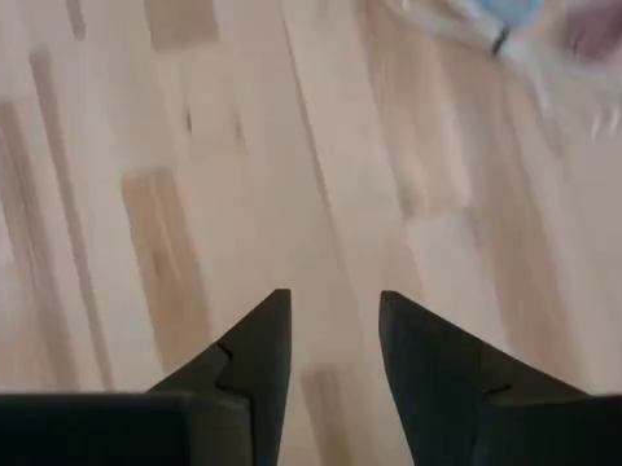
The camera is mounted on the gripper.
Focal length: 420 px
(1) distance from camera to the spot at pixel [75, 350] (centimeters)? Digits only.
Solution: 29.2
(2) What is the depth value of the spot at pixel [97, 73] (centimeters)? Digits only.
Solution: 29.0
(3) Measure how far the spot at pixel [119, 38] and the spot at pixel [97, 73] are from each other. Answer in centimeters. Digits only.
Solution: 2.8
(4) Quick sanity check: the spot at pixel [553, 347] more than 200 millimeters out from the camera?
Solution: Yep.
